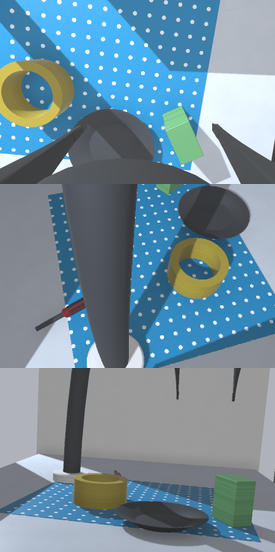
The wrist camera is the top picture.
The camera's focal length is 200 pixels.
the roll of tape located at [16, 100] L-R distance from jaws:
230 mm to the left.
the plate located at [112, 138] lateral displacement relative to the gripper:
81 mm to the left.
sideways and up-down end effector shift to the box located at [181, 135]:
42 mm to the right, then 69 mm down.
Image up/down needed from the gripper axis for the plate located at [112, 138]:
Down.
